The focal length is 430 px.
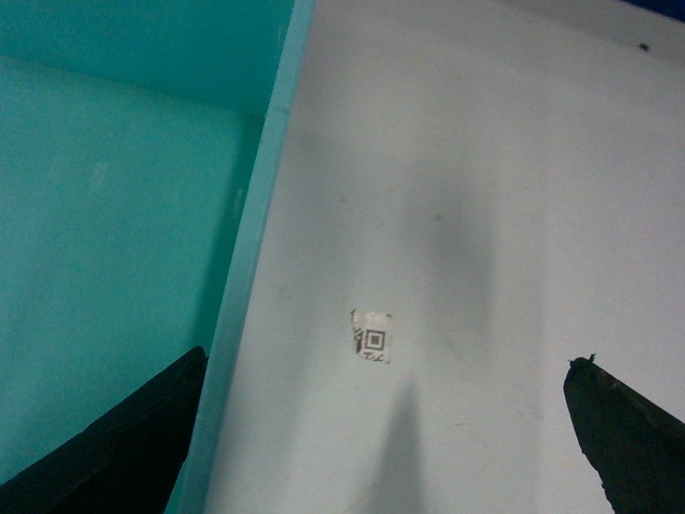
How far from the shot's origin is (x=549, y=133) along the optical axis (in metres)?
0.218

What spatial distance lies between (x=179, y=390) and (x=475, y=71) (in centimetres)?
20.9

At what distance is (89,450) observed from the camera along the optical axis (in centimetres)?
6.7

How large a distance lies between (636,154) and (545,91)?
0.059m

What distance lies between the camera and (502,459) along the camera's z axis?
166 mm

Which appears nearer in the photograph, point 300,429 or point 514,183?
point 300,429

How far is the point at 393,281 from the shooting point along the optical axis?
178 millimetres

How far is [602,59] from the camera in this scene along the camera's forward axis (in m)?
0.242

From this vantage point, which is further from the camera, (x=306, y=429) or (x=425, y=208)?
(x=425, y=208)

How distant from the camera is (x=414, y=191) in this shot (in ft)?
0.630

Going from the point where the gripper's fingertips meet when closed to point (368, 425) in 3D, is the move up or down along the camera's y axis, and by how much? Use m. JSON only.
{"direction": "down", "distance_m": 0.037}

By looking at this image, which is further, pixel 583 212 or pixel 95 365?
pixel 583 212

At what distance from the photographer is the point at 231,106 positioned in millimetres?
180

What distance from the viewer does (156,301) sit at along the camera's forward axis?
0.158 metres

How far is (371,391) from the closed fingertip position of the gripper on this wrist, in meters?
0.067

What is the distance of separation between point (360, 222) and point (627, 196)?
14.3cm

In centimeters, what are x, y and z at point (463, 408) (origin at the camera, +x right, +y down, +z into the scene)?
(4.5, 5.6, 16.9)

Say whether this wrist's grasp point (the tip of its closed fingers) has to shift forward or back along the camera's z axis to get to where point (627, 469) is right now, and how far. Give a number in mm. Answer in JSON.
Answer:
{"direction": "back", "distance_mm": 20}

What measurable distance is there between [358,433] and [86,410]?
9.4cm

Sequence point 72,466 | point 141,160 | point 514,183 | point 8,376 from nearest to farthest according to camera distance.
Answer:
1. point 72,466
2. point 8,376
3. point 141,160
4. point 514,183

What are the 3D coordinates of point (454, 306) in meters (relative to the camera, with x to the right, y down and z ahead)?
(0.044, 0.017, 0.180)

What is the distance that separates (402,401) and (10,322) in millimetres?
143

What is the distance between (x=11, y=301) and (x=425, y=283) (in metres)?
0.154

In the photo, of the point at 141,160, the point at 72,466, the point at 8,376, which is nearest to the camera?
the point at 72,466

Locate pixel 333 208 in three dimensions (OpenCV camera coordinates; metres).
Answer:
(-0.007, -0.024, 0.181)

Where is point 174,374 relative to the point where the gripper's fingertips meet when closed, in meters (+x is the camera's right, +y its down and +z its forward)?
(-0.044, -0.001, -0.017)

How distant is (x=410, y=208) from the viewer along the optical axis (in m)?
0.189
